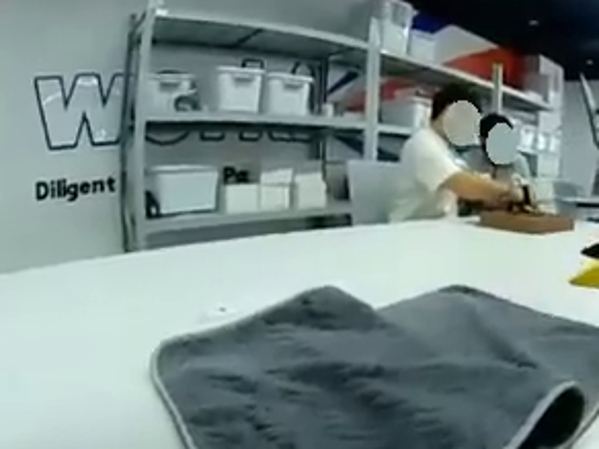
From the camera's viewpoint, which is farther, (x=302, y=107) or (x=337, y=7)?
(x=337, y=7)

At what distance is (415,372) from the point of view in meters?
0.340

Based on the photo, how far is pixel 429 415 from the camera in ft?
0.895

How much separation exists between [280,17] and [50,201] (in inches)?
82.02

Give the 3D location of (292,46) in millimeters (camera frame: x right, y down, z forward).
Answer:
(-98, -1236, 2851)

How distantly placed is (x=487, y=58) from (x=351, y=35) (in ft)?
7.752

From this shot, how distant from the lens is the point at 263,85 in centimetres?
247.0

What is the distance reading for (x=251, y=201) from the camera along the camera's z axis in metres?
2.771

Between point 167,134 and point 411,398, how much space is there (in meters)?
2.754

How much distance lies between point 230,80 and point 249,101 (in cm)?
16.7

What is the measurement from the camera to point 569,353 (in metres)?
0.386

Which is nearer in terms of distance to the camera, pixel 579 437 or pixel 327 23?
pixel 579 437

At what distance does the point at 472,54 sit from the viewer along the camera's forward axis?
4.467 meters

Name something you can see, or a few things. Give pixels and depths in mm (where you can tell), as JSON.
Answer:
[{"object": "white tabletop", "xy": [21, 386]}, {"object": "grey towel", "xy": [349, 406], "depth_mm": 321}]

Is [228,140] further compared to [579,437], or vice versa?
[228,140]

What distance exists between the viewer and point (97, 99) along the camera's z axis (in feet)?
8.159

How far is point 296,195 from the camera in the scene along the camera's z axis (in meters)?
2.953

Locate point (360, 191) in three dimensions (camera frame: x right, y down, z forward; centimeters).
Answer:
(29.0, -16.1, 209.6)
